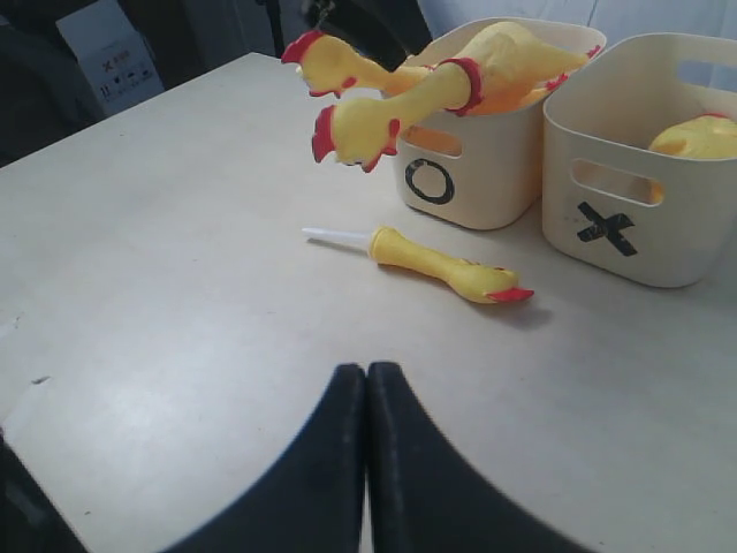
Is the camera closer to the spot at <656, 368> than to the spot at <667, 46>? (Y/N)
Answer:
Y
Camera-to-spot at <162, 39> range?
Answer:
75.0 inches
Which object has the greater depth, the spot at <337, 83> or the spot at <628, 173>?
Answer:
the spot at <337, 83>
